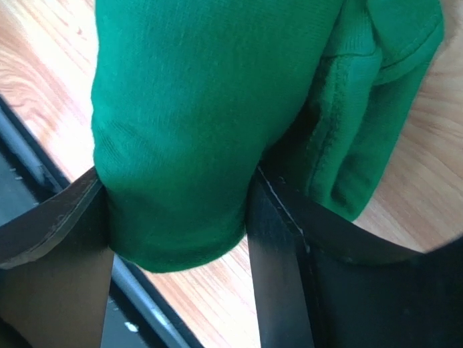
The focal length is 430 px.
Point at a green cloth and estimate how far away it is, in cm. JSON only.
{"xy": [268, 14], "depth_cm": 8.9}
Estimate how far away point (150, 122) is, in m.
0.10
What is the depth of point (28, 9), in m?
0.22
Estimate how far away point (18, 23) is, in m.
0.23
